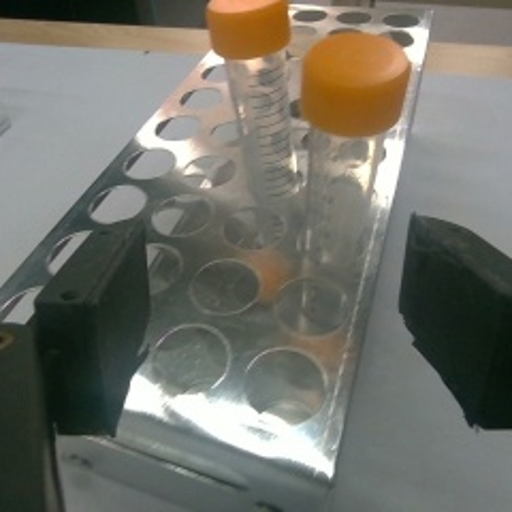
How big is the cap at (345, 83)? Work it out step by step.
Physical size ≈ 1.9 cm
Opposite edges: (304, 81), (406, 88)
Apparent size = sqrt((406 - 304)^2 + (88 - 81)^2) = 102 px
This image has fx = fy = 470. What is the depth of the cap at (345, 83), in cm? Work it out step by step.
Depth = focal length * physical size / apparent size = 470 * 1.9 / 102 = 8.8 cm
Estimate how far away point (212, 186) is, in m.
0.157
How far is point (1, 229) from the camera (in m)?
0.264
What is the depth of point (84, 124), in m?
0.333
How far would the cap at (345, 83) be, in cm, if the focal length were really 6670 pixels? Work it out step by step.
Depth = focal length * physical size / apparent size = 6670 * 1.9 / 102 = 124.2 cm
